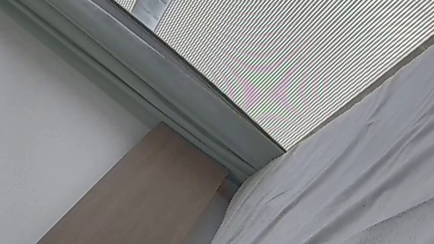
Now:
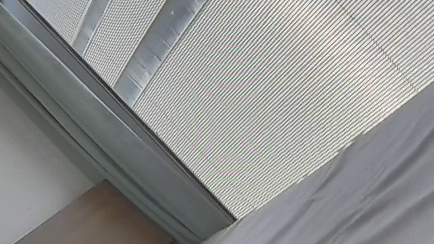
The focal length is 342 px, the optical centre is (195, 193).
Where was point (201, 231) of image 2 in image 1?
[256, 161]
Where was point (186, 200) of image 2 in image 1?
[242, 134]
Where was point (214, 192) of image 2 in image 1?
[259, 123]
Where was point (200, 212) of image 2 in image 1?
[254, 143]
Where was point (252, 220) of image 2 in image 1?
[309, 146]
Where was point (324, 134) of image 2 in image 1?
[366, 67]
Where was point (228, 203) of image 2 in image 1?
[272, 133]
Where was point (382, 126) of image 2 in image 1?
[421, 59]
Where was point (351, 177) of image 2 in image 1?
[402, 103]
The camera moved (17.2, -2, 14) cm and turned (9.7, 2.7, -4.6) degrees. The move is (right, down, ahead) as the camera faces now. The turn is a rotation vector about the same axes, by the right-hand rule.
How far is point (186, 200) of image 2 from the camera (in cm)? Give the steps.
Same point in image 1: (242, 134)
Lens distortion: small
With the camera's turn undone = (242, 134) rotated by (-9.7, -2.7, 4.6) degrees = (227, 196)
Parallax in x = 227 - 186 = 41 px
Pixels from centre = 227 - 195 = 32 px
Depth = (focal length × move right - pixels from centre × move ahead) / parallax = (342 × 17.2 - 32 × 14) / 41 = (5882.4 - 448) / 41 = 5434.4 / 41 = 132.5 cm
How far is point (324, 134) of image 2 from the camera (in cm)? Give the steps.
Same point in image 1: (366, 67)
Lens distortion: too large to triangulate
Depth ≈ 104.7 cm
